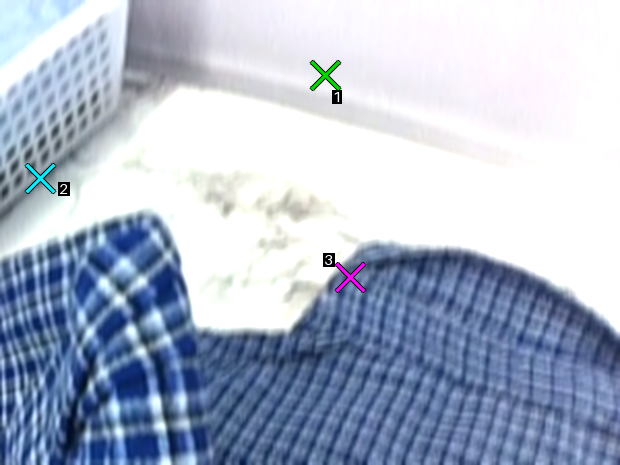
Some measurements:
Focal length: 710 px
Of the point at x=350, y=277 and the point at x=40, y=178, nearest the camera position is the point at x=350, y=277.
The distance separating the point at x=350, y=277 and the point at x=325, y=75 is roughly 6.7 in.
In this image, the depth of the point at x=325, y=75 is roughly 17.7 in.
